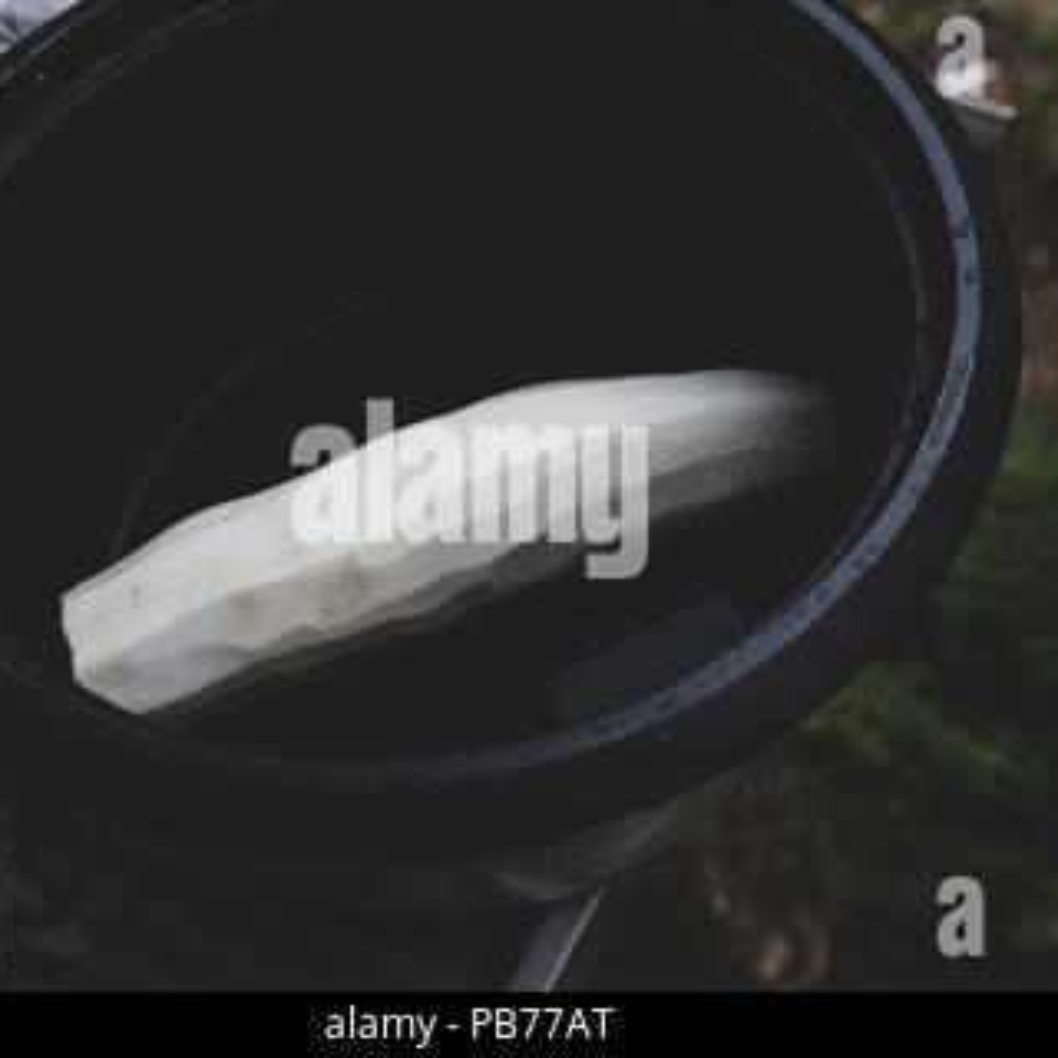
Estimate how far from the lens the peeled cassava root seen at x=434, y=524 is. Give it in meters.

0.546 metres.

I want to know how far the spot at x=84, y=302 is from the camera. Give it in meters.

0.599 metres.

How much distance separates the camera from the spot at x=851, y=41 (meters)?

0.524 metres.

Less than 1 metre from the camera: is that where the spot at x=699, y=21 is?

Yes.

